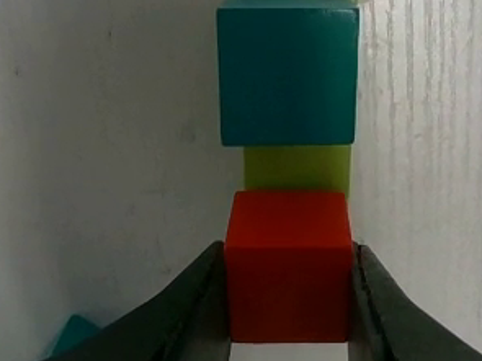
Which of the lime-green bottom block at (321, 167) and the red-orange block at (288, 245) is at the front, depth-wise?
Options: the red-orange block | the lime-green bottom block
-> the red-orange block
